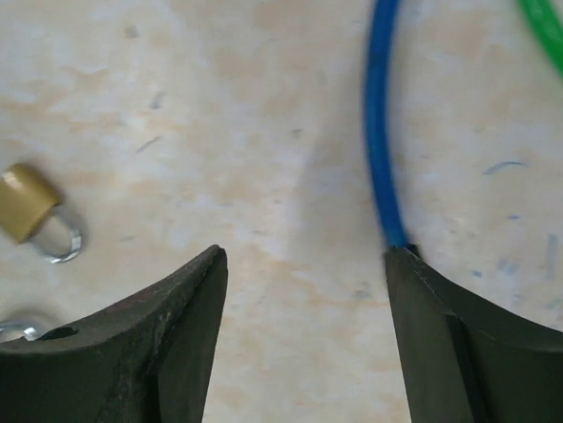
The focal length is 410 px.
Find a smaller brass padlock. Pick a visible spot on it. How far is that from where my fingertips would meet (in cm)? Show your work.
Where the fingertips would meet: pixel (309, 253), depth: about 14.9 cm
Smaller brass padlock: pixel (21, 200), depth: about 22.8 cm
Forward = object depth - fingertip depth = 22.8 - 14.9 = 7.9 cm
Right of the fingertips: about -16.3 cm
Down from the fingertips: about -1.8 cm
Straight-line distance = sqrt(forward^2 + right^2 + down^2) = sqrt(7.9^2 + (-16.3)^2 + (-1.8)^2) = 18.2 cm
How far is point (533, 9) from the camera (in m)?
0.190
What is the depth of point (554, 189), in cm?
21.2
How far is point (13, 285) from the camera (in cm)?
25.3
